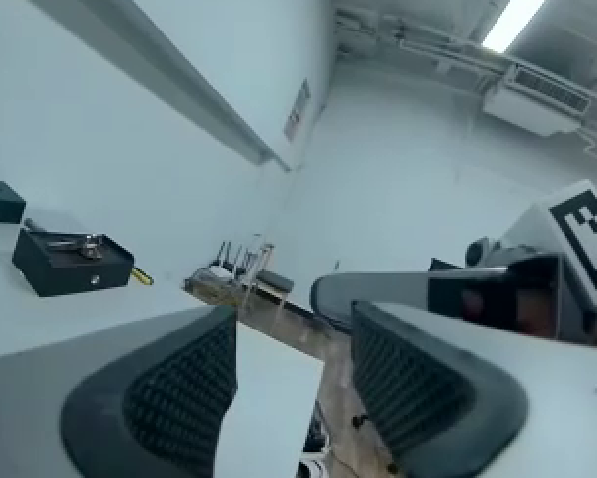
What's the distance from my viewpoint to the point at (253, 164), in centimeters? Number only. 247
Who is nearer to the camera, the point at (556, 181) or the point at (495, 67)? point at (495, 67)
the camera and the point at (418, 250) more than 700 centimeters apart? Yes or no? No
Depth-wise, the point at (558, 213) or the point at (562, 56): which comes first? point at (558, 213)
